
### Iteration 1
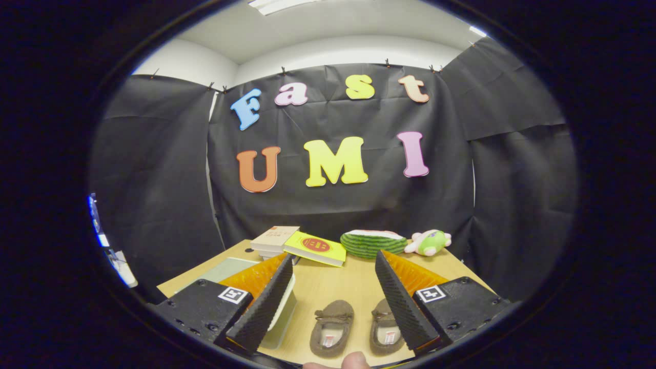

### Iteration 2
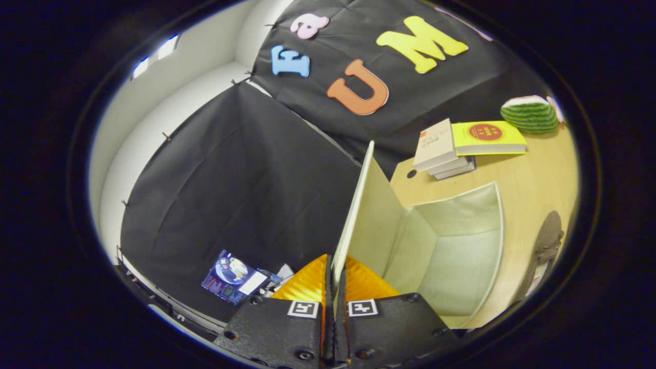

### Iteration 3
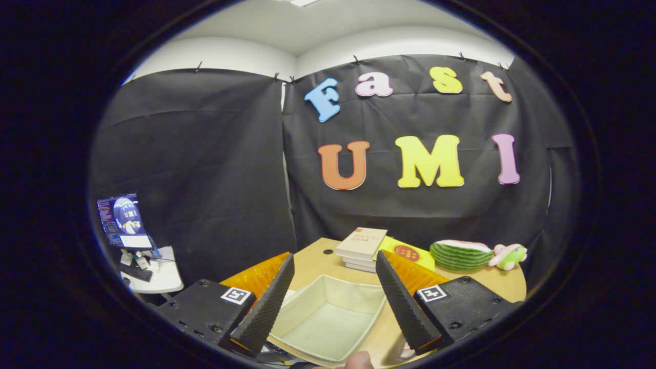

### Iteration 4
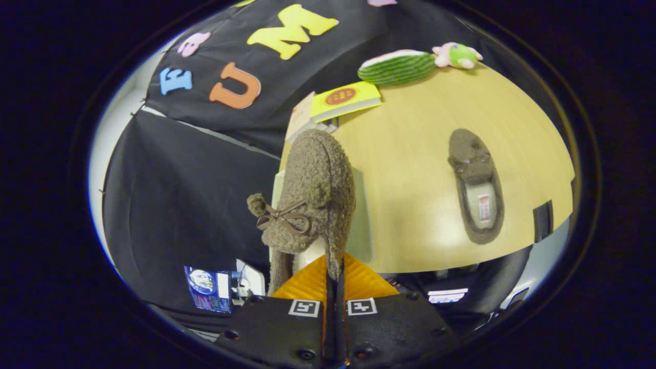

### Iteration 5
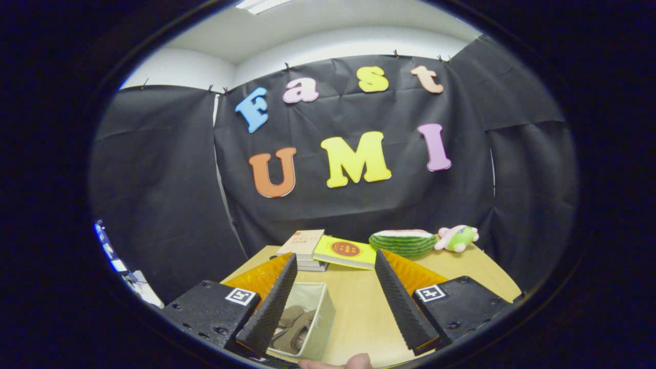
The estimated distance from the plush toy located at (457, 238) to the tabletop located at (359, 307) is 0.49 m.
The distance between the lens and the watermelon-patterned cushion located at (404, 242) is 0.61 m.
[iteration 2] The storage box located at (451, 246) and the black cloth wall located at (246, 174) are 1.16 m apart.
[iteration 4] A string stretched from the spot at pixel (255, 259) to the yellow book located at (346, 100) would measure 1.43 m.
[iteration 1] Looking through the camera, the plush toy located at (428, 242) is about 0.57 m away.
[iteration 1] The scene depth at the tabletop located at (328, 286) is 0.47 m.
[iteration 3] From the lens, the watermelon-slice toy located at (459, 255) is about 0.48 m away.
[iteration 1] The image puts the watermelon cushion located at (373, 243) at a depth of 0.65 m.
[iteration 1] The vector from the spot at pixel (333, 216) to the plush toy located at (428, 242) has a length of 0.55 m.
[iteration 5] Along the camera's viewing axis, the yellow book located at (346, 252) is 0.64 m out.
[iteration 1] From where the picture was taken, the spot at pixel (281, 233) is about 0.77 m away.
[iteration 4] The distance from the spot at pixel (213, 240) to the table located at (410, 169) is 1.36 m.
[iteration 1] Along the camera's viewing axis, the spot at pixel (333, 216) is 0.96 m out.
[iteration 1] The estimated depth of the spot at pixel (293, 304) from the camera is 0.36 m.
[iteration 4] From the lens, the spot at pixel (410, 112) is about 0.40 m away.
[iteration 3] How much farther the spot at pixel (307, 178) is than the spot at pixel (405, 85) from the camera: 0.44 m.
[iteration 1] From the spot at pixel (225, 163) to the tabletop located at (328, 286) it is 1.13 m.
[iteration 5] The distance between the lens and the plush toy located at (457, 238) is 0.53 m.
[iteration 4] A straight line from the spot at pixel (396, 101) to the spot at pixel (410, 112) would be 0.09 m long.
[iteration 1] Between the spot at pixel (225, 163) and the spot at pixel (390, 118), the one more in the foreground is the spot at pixel (390, 118).
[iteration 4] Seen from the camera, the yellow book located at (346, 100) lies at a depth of 0.53 m.
